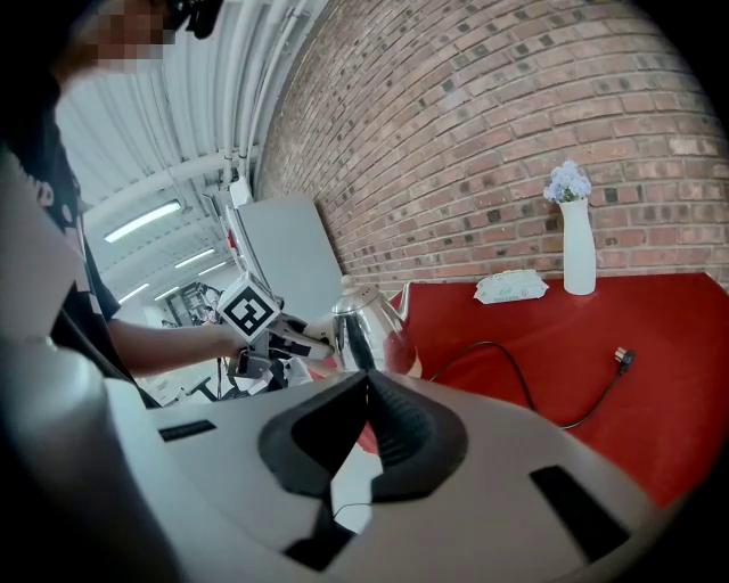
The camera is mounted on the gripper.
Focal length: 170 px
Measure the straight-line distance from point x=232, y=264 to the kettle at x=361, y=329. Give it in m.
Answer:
5.676 m
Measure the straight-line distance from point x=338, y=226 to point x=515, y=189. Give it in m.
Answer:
0.986 m
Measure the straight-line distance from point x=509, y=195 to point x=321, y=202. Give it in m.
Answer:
1.119 m
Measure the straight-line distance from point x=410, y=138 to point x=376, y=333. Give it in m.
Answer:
0.715 m
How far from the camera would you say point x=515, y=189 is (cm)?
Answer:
37.7 cm
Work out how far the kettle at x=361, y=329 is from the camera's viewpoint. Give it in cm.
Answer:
27.5 cm
